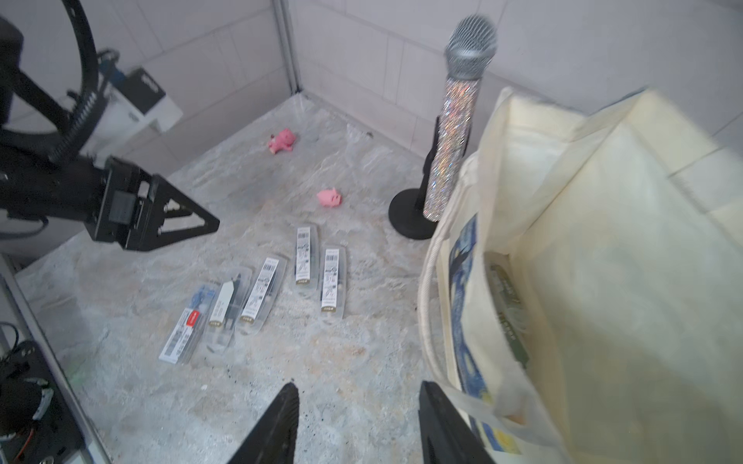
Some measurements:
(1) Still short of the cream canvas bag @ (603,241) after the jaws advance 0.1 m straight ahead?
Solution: Yep
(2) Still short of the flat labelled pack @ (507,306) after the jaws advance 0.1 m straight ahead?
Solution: Yep
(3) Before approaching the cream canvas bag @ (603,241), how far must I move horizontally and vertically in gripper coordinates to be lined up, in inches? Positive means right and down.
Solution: [10.4, 1.4]
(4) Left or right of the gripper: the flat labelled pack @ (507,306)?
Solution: right
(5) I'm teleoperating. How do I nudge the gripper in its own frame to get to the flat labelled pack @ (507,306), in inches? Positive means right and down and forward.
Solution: [9.1, 6.9, 10.6]
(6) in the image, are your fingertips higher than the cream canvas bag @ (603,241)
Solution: Nope
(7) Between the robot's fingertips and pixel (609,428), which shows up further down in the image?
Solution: Pixel (609,428)
